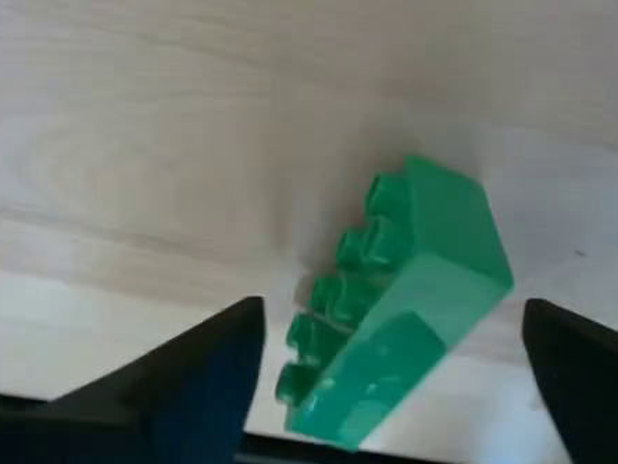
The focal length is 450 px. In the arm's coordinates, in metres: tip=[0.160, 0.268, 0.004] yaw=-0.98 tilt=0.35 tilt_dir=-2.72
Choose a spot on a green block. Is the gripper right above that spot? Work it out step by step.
Green block: at (421, 279)
Spot straight below the gripper: (399, 313)
Error right in the picture ≈ 0.002 m
Error up in the picture ≈ 0.030 m
Picture right, in the arm's axes = (cos(yaw), sin(yaw)) = (cos(-0.98), sin(-0.98)) = (0.557, -0.830)
Picture up, in the arm's axes = (-sin(yaw), cos(yaw)) = (0.830, 0.557)
Move = error right × picture right + error up × picture up = 0.002 × (0.557, -0.830) + 0.030 × (0.830, 0.557) = (0.026, 0.015) m
Target = tip + move = (0.160, 0.268) + (0.026, 0.015) = (0.186, 0.283) m
Length of the move = √(0.026² + 0.015²) = 0.030 m
Lined up (within 0.02 m)? 0.030 ≥ 0.02, so no
